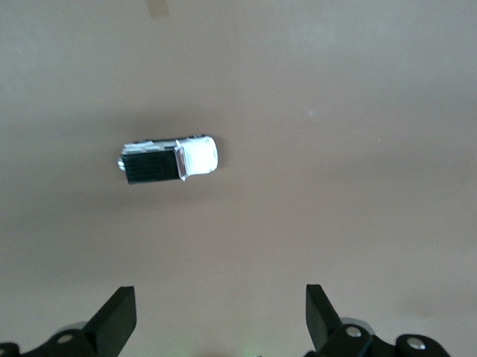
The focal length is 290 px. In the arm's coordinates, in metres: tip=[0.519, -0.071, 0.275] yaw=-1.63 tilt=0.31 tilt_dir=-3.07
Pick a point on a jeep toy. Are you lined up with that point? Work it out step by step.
Jeep toy: at (169, 159)
Where the gripper would land: (225, 148)
Error right in the image ≈ -0.073 m
Error up in the image ≈ 0.001 m
Image right, in the arm's axes = (cos(yaw), sin(yaw)) = (cos(-1.63), sin(-1.63)) = (-0.059, -0.998)
Image up, in the arm's axes = (-sin(yaw), cos(yaw)) = (0.998, -0.059)
Move = error right × image right + error up × image up = -0.073 × (-0.059, -0.998) + 0.001 × (0.998, -0.059) = (0.005, 0.073) m
New position = tip + move = (0.519, -0.071) + (0.005, 0.073) = (0.524, 0.002) m
Distance to move = √(0.005² + 0.073²) = 0.073 m
Lined up (within 0.02 m)? 0.073 ≥ 0.02, so no
